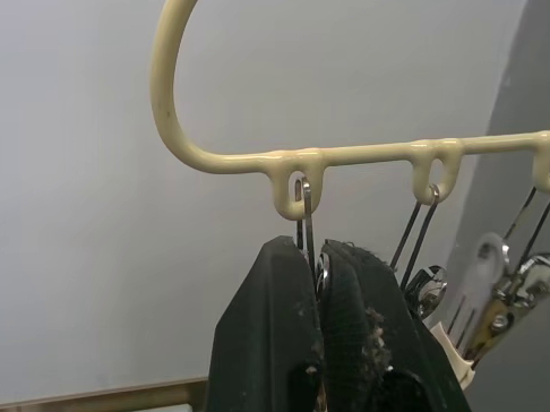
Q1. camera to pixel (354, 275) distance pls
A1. about 7.9cm

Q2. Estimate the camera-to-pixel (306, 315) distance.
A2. about 6.9cm

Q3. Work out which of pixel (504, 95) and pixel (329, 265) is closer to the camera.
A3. pixel (329, 265)

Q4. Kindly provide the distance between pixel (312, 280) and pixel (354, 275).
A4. about 0.9cm

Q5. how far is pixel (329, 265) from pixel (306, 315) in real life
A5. about 2.2cm

